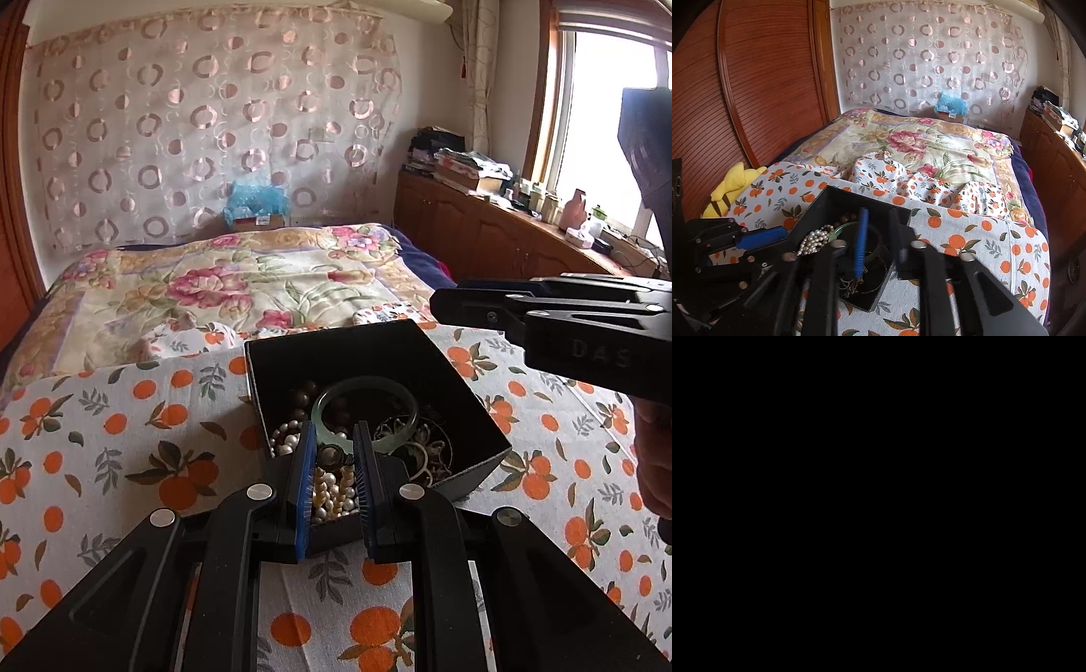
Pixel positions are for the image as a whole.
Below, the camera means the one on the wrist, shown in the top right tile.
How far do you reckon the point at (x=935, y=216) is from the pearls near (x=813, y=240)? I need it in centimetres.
roughly 18.7 cm
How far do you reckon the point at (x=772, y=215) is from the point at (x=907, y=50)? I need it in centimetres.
roughly 192.2 cm
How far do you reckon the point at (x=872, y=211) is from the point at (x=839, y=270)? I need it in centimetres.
roughly 14.2 cm
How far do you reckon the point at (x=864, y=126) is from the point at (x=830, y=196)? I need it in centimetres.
roughly 100.9 cm
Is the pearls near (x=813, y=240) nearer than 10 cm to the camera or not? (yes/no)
No
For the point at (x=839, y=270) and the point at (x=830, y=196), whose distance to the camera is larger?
The point at (x=830, y=196) is deeper.
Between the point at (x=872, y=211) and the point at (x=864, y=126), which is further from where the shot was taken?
The point at (x=864, y=126) is the farther one.
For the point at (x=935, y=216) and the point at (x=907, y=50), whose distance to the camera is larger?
That's the point at (x=907, y=50).
